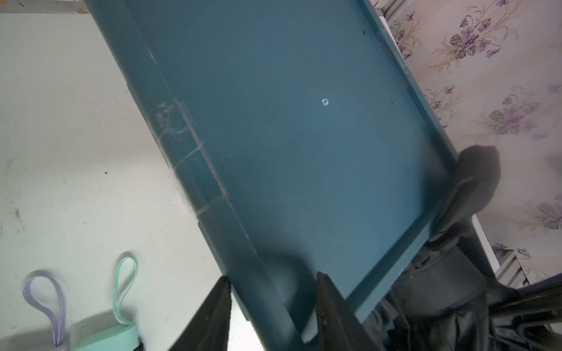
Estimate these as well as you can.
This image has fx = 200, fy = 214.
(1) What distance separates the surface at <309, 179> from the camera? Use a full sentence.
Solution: The camera sees the surface at <309, 179> at a depth of 11.6 centimeters.
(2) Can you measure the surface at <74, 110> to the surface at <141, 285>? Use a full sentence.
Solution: As the crow flies, the surface at <74, 110> to the surface at <141, 285> is 24.0 centimeters.
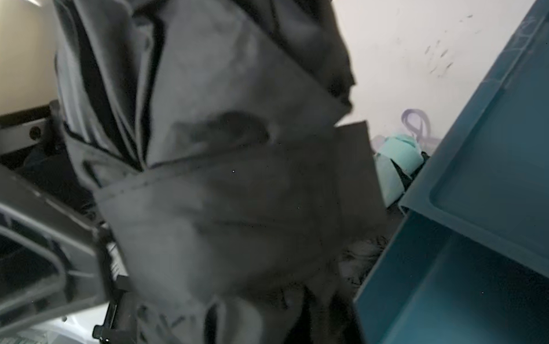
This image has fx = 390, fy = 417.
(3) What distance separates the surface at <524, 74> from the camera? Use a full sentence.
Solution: The camera sees the surface at <524, 74> at a depth of 22.7 centimeters.
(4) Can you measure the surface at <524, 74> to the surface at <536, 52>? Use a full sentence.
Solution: As the crow flies, the surface at <524, 74> to the surface at <536, 52> is 1.4 centimeters.
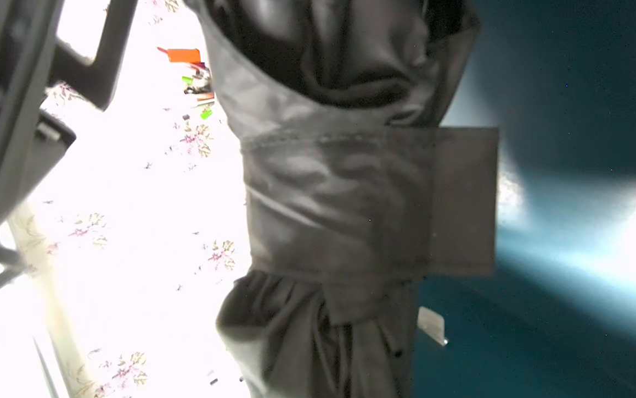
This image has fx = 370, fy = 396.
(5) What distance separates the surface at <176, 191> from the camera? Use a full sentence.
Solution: The camera sees the surface at <176, 191> at a depth of 67.1 centimeters.
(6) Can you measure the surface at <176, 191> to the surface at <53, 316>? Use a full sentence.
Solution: As the crow flies, the surface at <176, 191> to the surface at <53, 316> is 24.4 centimeters.
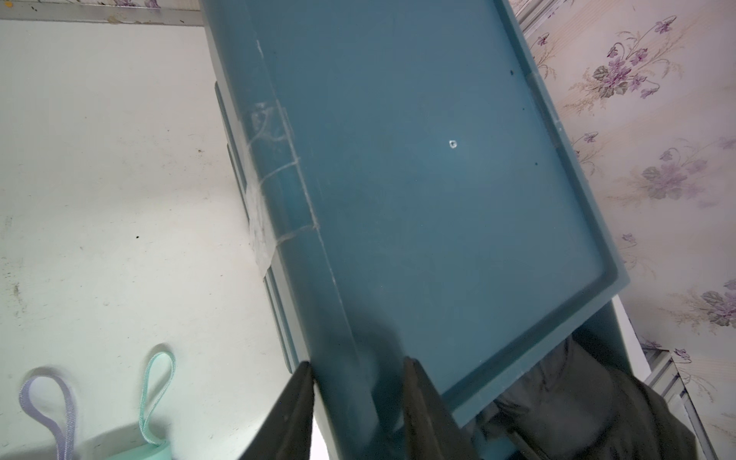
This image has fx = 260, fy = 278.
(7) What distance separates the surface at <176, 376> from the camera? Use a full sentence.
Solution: The camera sees the surface at <176, 376> at a depth of 24.9 centimeters.
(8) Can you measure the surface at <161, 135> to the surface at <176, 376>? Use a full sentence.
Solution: As the crow flies, the surface at <161, 135> to the surface at <176, 376> is 24.0 centimeters.
